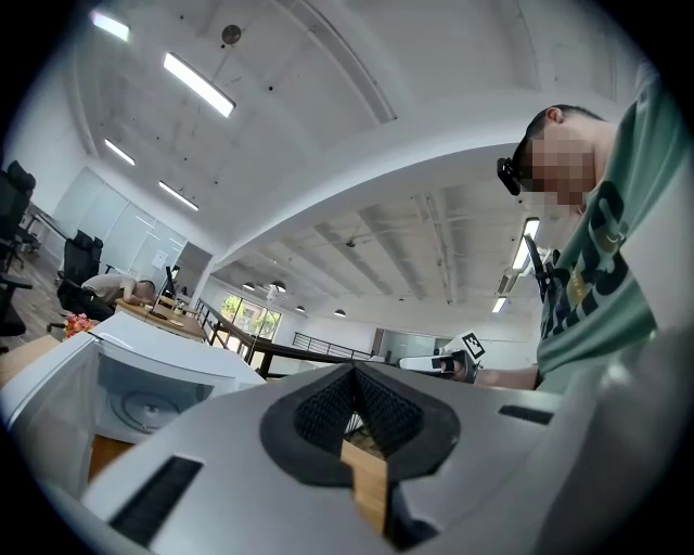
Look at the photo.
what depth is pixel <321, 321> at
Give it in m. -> About 7.497 metres.
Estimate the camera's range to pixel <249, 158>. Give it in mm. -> The depth is 2416 millimetres.
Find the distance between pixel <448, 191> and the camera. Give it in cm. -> That's 207.5 centimetres.
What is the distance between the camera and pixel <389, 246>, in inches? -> Roughly 155.2 inches from the viewpoint.
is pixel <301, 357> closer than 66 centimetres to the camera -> No.
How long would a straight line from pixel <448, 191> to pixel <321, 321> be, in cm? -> The distance is about 688.2 centimetres.
